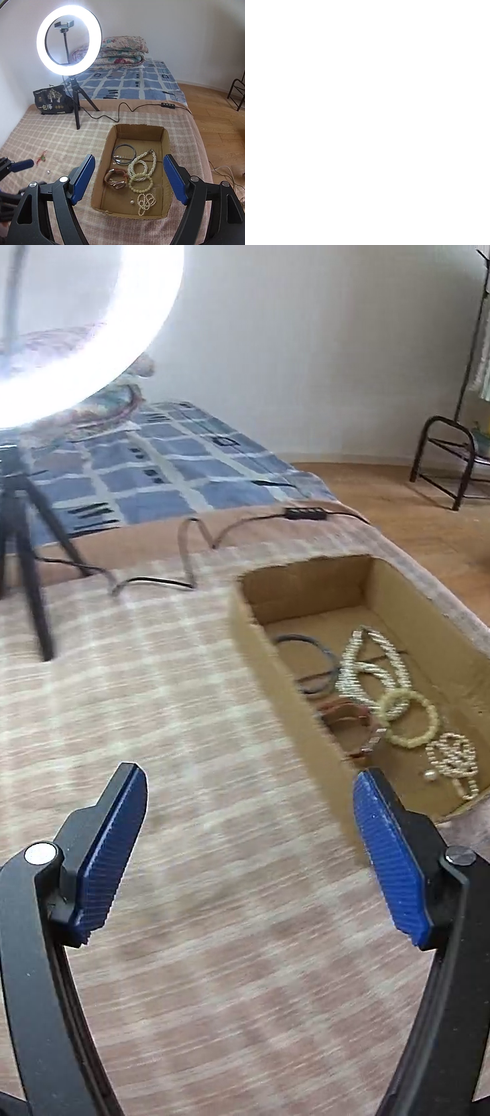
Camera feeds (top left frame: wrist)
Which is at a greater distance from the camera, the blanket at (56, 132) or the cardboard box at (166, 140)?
the blanket
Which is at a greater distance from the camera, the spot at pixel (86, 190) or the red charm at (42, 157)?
the red charm at (42, 157)
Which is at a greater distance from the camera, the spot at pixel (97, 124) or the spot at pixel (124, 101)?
the spot at pixel (124, 101)
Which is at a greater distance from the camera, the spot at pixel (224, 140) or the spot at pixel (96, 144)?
the spot at pixel (224, 140)
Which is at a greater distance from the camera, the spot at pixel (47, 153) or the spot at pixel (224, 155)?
the spot at pixel (224, 155)
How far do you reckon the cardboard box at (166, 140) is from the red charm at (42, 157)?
approximately 0.445 meters
